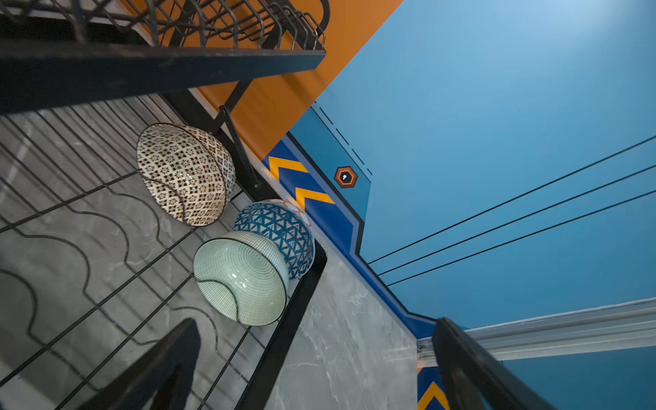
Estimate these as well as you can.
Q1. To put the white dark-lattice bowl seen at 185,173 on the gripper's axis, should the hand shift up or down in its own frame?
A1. down

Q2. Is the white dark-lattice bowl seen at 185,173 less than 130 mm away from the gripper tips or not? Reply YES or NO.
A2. NO

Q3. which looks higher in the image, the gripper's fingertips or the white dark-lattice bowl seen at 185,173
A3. the white dark-lattice bowl seen at 185,173

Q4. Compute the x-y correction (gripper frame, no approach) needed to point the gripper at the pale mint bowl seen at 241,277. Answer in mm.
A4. 100 left; 134 down

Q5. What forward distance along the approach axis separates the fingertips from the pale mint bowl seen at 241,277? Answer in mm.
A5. 165

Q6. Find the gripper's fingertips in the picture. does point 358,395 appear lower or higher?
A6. lower

